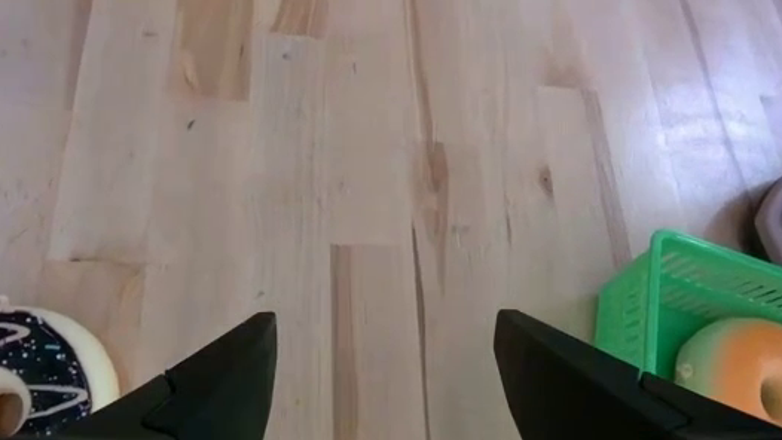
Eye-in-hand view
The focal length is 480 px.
- TCP approach distance the green basket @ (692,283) (centimetres): 12.3
- Aim at the donut @ (751,364) image vertical direction: down
- the donut @ (751,364) L-R distance from jaws (centimetres; positive means right): 18.3
- the donut @ (751,364) axial distance ahead of gripper (centimetres): 10.3
- the green basket L-R distance from jaws (centimetres; positive means right): 15.8
